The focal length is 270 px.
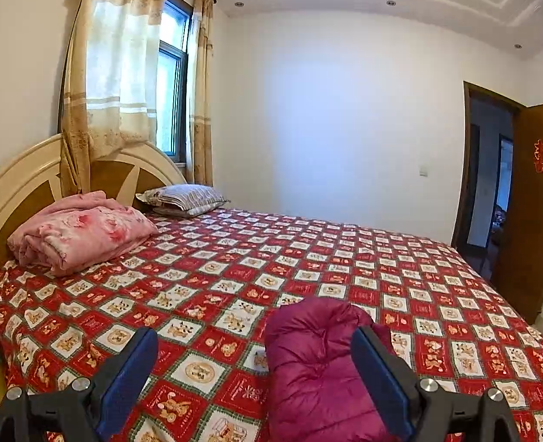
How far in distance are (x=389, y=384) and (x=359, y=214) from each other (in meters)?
2.53

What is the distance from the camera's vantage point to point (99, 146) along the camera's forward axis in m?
1.12

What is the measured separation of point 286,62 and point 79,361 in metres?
2.75

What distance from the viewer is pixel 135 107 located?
136.9cm

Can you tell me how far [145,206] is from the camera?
63.08 inches

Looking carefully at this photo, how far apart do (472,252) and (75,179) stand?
4969 millimetres

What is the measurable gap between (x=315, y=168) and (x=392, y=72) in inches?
50.95

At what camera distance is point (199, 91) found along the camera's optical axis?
1.99 m

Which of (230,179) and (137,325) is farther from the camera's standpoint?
(230,179)

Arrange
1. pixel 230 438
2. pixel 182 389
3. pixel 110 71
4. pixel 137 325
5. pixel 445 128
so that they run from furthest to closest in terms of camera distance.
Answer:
pixel 445 128
pixel 110 71
pixel 137 325
pixel 182 389
pixel 230 438

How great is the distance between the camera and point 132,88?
1.32 metres

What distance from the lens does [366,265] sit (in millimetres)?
972

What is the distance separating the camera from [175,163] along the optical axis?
80.95 inches

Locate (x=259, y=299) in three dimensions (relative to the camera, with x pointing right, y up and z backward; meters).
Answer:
(-0.030, -0.210, -0.694)

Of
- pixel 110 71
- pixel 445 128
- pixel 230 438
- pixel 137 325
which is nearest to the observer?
pixel 230 438

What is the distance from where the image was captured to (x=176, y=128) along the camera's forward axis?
82.35 inches

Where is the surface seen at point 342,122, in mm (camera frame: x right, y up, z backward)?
(677, 945, -2342)

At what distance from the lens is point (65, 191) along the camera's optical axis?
100.1 centimetres

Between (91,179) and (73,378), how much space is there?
45.63 inches

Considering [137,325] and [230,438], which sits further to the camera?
[137,325]

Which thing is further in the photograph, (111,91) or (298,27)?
(298,27)

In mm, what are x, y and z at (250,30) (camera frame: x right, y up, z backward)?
(-175, 2055, -2308)

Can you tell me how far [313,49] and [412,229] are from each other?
2.01 meters
